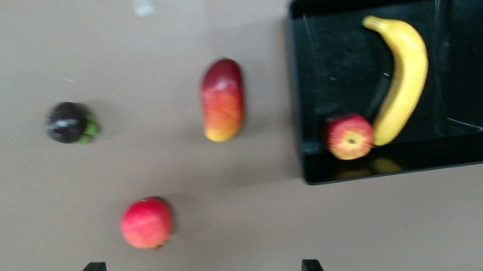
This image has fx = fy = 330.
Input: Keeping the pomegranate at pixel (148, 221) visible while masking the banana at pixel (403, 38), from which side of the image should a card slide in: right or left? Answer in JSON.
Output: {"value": "right"}
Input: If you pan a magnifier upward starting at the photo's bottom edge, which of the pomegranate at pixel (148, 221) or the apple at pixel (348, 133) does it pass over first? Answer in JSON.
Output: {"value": "the pomegranate"}
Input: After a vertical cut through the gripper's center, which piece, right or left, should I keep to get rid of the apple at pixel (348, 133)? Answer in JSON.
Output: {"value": "left"}
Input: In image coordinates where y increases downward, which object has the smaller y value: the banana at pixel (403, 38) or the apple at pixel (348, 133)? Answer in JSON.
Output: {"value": "the banana"}
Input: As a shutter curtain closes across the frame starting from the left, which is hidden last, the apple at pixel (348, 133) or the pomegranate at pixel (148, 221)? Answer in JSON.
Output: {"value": "the apple"}
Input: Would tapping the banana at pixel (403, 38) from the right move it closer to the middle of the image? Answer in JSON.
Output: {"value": "yes"}
